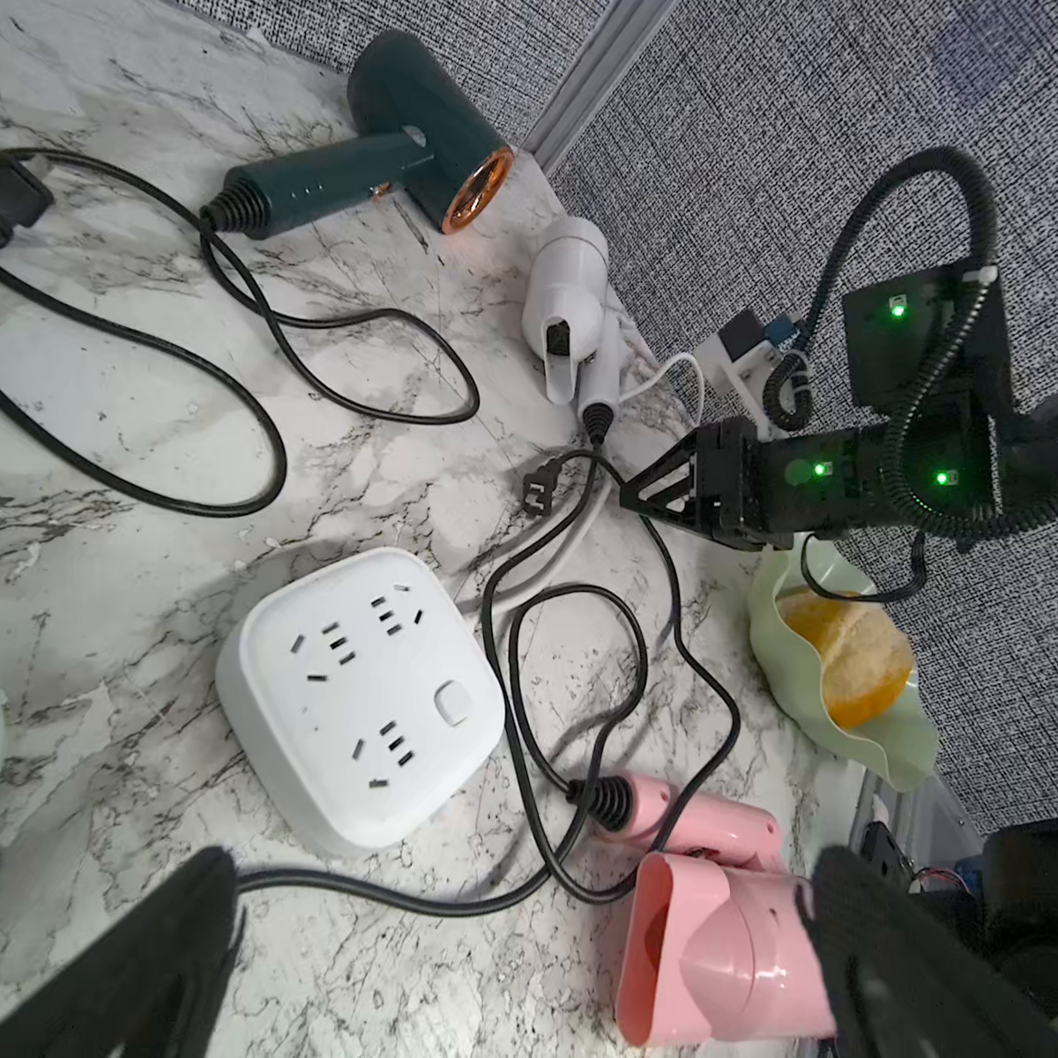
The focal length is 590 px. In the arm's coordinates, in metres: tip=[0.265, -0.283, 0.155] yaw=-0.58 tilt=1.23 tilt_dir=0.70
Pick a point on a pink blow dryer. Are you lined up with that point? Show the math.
Pink blow dryer: pixel (710, 951)
Spot straight below the gripper: (221, 949)
Gap right in the image ≈ 0.184 m
Gap up in the image ≈ 0.007 m
Image right, in the arm's axes = (cos(yaw), sin(yaw)) = (cos(-0.58), sin(-0.58)) = (0.836, -0.548)
Image up, in the arm's axes = (-sin(yaw), cos(yaw)) = (0.548, 0.836)
Move = gap right × image right + gap up × image up = 0.184 × (0.836, -0.548) + 0.007 × (0.548, 0.836) = (0.158, -0.095) m
Goal = tip + move = (0.265, -0.283) + (0.158, -0.095) = (0.423, -0.378) m
Distance to move = √(0.158² + (-0.095)²) = 0.184 m
Lined up (within 0.02 m)? 0.184 ≥ 0.02, so no
